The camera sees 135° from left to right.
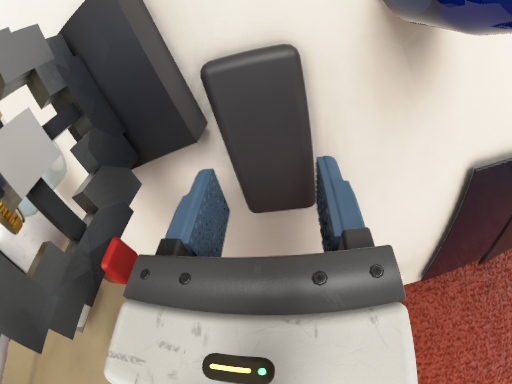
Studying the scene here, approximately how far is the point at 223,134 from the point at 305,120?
0.174 ft

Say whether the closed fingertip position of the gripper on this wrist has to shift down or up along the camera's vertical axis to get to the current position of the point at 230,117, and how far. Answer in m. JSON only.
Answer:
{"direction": "up", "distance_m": 0.042}

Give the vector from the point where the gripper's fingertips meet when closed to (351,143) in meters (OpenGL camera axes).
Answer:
(0.065, 0.034, -0.019)

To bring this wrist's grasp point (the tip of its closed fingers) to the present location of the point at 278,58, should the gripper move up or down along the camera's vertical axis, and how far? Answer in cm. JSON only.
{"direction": "up", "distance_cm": 6.8}

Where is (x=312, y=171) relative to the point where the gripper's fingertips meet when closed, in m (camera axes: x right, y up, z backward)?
(0.034, 0.012, -0.023)

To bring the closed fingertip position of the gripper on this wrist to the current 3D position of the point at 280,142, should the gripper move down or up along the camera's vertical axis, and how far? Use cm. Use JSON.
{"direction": "up", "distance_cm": 2.9}

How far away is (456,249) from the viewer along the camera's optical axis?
228 mm

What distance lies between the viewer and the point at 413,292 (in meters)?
0.365

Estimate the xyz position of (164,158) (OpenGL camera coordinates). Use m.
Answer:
(-0.079, 0.029, -0.174)

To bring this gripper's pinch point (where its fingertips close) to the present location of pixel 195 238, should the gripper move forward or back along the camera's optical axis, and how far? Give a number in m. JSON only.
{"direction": "back", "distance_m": 0.038}

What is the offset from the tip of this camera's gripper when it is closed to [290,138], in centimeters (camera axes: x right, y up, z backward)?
(1.4, 3.1, -0.2)

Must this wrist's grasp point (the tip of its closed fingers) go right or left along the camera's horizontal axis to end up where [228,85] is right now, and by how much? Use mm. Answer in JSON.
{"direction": "left", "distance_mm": 23}

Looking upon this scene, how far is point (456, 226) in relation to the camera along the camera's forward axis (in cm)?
19.0

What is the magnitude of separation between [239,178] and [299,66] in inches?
3.53

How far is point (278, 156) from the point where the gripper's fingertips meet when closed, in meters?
0.025

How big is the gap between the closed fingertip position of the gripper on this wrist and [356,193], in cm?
10.0

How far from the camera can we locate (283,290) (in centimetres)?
5.8

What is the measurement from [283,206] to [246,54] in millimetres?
118

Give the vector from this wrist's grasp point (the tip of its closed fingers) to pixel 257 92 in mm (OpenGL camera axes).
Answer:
(-7, 53, 17)

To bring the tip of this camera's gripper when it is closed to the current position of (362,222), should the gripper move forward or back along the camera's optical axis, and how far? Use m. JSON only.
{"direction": "back", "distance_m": 0.055}
